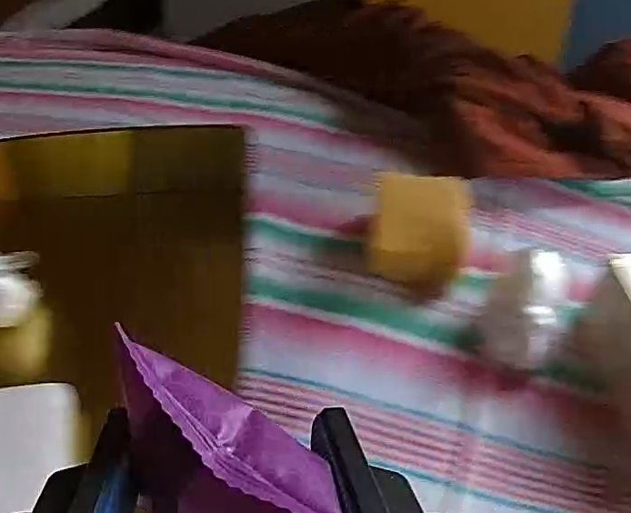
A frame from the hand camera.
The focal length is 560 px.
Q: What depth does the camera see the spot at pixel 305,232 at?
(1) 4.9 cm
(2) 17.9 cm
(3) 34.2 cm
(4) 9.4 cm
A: 3
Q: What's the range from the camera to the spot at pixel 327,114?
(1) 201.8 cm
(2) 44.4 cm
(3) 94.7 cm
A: 2
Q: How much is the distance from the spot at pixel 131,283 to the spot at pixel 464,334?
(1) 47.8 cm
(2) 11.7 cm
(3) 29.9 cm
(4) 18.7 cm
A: 4
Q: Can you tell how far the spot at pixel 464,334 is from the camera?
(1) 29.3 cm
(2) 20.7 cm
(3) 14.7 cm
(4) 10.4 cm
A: 1
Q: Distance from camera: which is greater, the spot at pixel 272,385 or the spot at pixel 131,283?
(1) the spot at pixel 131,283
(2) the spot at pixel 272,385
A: 1
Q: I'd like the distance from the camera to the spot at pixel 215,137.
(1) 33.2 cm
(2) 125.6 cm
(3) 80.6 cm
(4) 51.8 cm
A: 1
